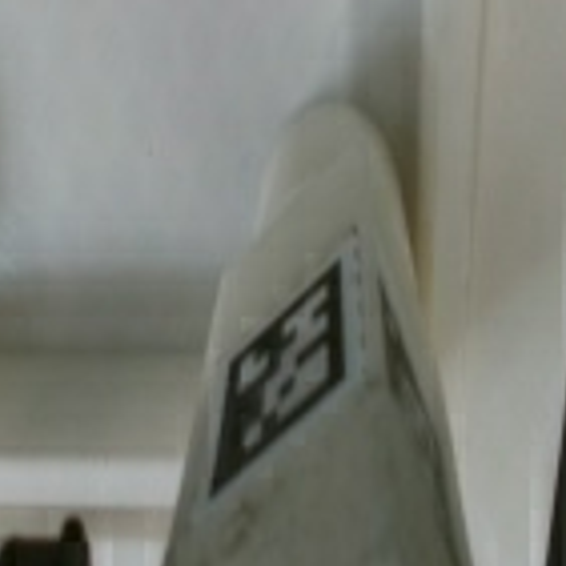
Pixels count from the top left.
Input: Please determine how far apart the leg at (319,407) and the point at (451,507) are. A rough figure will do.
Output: approx. 1 in
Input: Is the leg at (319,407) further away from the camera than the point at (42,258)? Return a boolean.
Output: false
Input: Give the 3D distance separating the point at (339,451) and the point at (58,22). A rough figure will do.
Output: approx. 4 in
